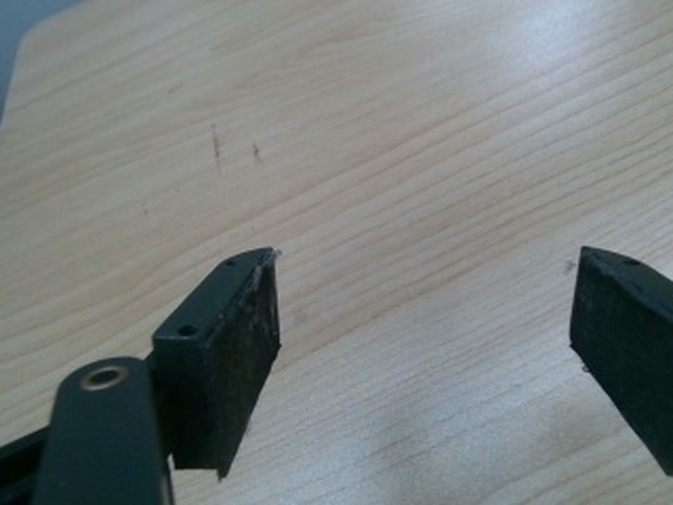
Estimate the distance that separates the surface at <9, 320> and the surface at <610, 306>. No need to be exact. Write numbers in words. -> Twenty-five centimetres.
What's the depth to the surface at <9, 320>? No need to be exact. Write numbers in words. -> Twenty-three centimetres.
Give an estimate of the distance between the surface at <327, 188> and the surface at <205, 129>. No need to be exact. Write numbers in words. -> Ten centimetres.
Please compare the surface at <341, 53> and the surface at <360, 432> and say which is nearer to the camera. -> The surface at <360, 432>.
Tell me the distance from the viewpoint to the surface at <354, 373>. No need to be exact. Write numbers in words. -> Sixteen centimetres.
